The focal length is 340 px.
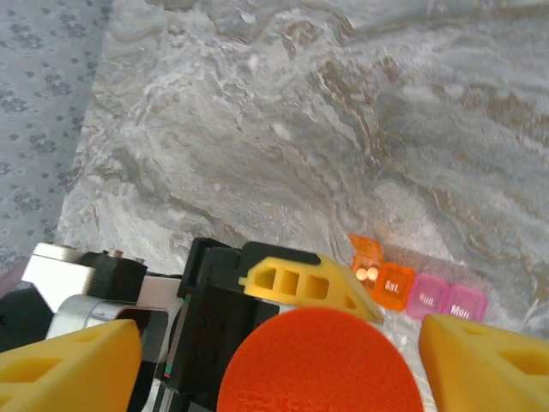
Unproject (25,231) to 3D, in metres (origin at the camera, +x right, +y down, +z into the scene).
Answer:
(-0.487, 0.048, 0.644)

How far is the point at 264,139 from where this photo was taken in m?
0.419

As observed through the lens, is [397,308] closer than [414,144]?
Yes

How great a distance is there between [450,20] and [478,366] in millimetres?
360

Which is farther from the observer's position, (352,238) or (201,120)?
(201,120)

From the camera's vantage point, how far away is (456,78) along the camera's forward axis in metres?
0.317

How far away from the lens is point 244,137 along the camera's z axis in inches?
17.07

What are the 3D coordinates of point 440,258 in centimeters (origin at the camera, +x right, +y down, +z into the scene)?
(15.1, 4.8, 30.6)

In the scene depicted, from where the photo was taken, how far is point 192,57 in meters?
0.502

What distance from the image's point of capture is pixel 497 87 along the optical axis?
0.980 ft

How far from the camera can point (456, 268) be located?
0.299 metres

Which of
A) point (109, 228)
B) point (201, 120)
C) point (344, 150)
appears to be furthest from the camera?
point (109, 228)

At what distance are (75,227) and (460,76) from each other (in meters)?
0.627

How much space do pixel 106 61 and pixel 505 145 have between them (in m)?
0.644

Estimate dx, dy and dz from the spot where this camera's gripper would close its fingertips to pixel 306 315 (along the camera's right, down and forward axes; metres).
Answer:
(0.007, -0.005, -0.001)

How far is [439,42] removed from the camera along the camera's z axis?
328 mm

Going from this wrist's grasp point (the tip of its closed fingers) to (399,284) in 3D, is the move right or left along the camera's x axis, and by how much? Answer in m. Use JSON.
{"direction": "right", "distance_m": 0.110}

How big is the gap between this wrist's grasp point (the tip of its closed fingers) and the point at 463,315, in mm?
242

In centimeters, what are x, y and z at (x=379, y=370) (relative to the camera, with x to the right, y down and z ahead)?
(2.6, 4.2, 8.5)

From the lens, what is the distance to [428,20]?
1.103 feet

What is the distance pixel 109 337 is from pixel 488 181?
0.318 m

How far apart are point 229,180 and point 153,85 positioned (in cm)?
23.4

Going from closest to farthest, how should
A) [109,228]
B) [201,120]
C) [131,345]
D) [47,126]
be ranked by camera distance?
1. [131,345]
2. [201,120]
3. [109,228]
4. [47,126]

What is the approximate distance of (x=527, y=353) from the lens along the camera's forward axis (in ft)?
0.232

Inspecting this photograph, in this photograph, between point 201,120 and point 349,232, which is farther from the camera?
point 201,120

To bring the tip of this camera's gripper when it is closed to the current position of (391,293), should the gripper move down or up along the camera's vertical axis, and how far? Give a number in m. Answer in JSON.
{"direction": "down", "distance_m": 0.044}

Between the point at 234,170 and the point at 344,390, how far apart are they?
1.216ft
